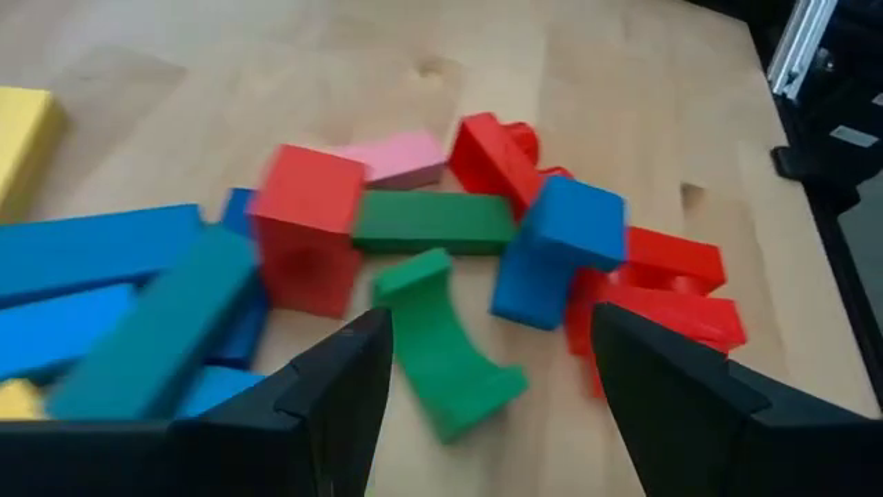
If you trim the photo inward from its right edge, which gets cut off first, the yellow bar near (32,116) or the green arch block near (464,387)?
Answer: the green arch block
Would a rightward swipe starting at the green arch block near (464,387), as seen by the camera, head toward the yellow bar near (32,116)?
Answer: no
If a scanner read this picture from top to bottom, which of the green arch block near (464,387) or the yellow bar near (32,116) would get scanned first?
Answer: the yellow bar
